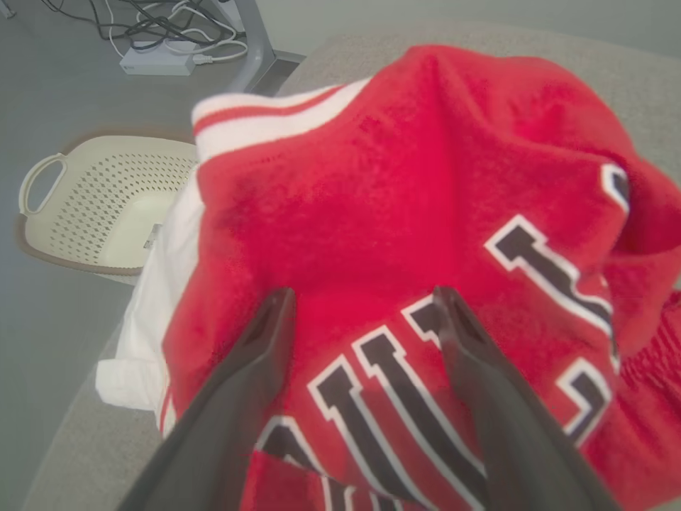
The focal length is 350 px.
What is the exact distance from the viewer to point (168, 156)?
0.625 metres

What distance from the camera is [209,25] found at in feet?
3.164

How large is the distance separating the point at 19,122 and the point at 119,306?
2.358 feet

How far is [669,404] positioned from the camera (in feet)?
0.273

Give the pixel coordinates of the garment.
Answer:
(412, 213)

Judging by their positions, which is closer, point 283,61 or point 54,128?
point 283,61

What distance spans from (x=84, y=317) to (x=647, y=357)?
2.518 feet

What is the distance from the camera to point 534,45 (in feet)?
0.748

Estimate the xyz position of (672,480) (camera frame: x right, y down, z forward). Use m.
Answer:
(0.091, 0.062, 0.081)

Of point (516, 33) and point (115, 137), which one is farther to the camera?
point (115, 137)

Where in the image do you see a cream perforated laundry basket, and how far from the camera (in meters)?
(93, 205), 0.651 meters

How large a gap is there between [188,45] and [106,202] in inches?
20.49

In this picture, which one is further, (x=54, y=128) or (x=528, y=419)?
(x=54, y=128)

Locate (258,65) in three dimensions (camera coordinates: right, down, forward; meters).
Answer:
(-0.167, -0.389, 0.736)

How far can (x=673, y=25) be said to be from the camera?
1.246 ft

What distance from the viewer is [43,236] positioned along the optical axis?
0.554m

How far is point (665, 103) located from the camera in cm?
18.4

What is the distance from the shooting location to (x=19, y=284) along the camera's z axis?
2.290 feet

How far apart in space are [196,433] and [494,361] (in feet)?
0.199

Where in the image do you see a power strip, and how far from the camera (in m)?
(157, 60), 0.933 m
